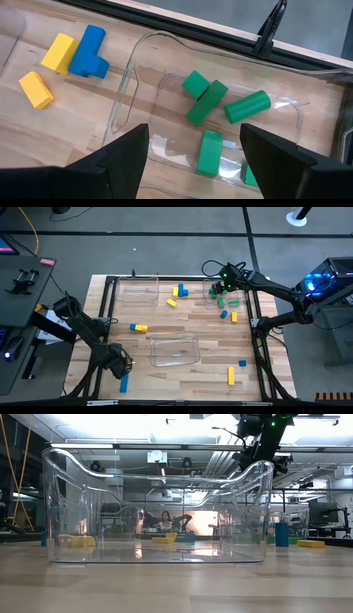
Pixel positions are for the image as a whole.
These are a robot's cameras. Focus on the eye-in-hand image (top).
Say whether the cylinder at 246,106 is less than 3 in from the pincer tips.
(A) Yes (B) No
(B) No
